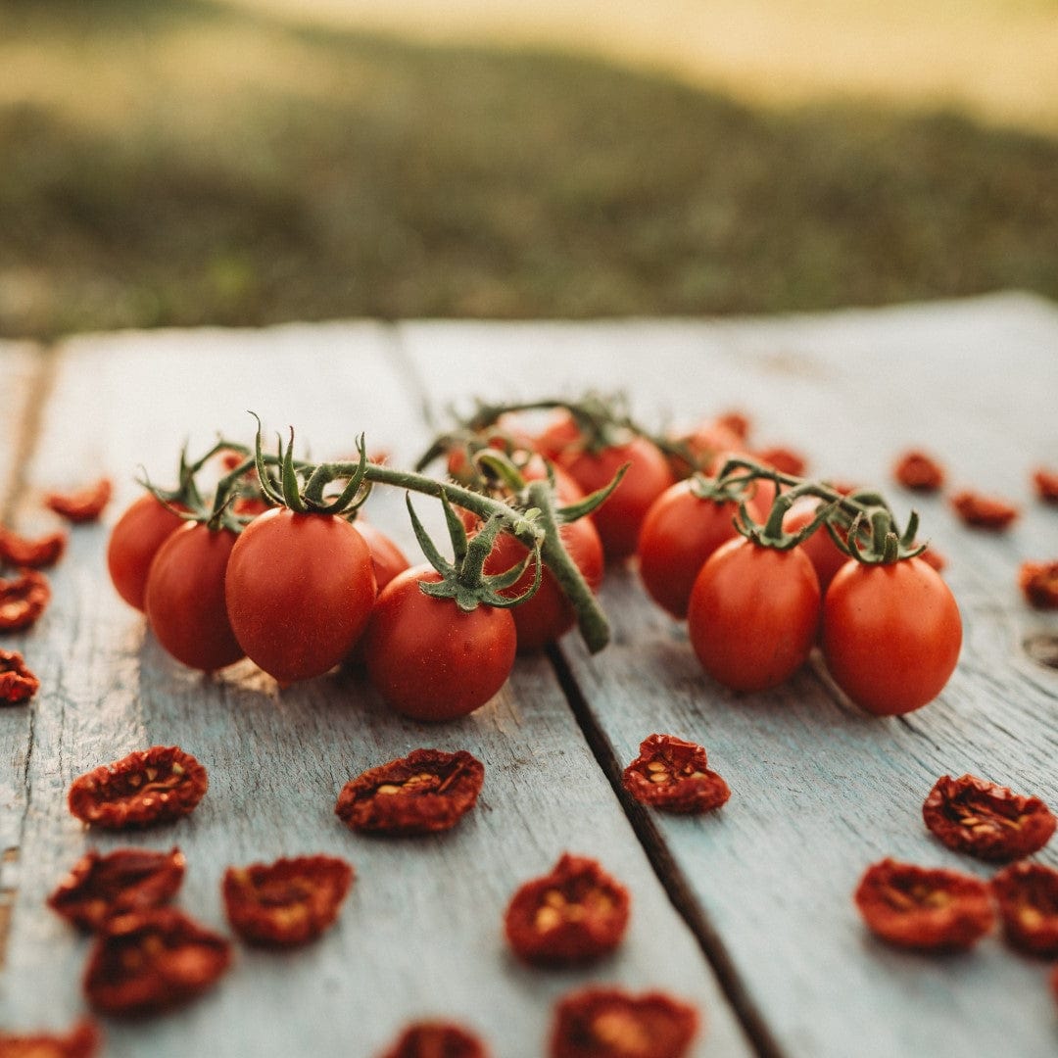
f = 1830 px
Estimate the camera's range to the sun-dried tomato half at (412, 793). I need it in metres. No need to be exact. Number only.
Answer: 0.38
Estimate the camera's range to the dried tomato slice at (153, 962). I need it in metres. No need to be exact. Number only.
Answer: 0.34
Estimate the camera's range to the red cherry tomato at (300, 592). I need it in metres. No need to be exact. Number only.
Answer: 0.39
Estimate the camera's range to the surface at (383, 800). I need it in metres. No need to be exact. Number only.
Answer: 0.38
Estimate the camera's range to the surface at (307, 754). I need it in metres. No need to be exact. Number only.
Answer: 0.40
